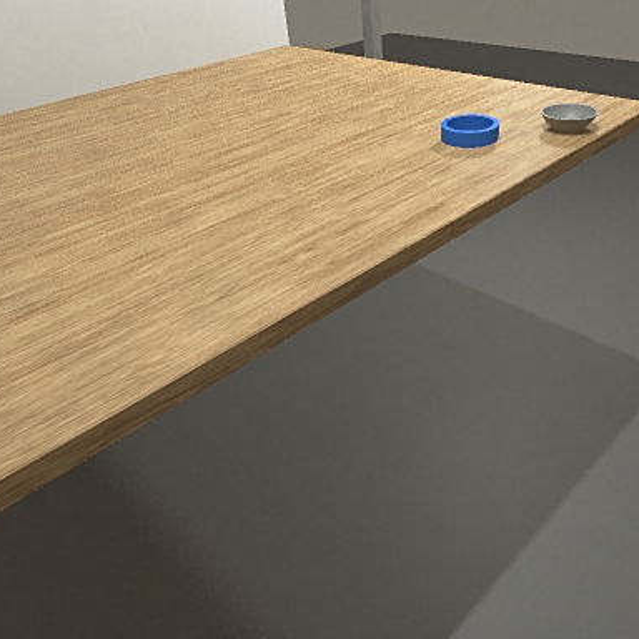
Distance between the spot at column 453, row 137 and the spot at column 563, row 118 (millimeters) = 211
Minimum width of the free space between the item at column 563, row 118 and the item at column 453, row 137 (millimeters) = 73
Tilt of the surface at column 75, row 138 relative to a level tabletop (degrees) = 0
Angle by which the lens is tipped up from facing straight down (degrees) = 55
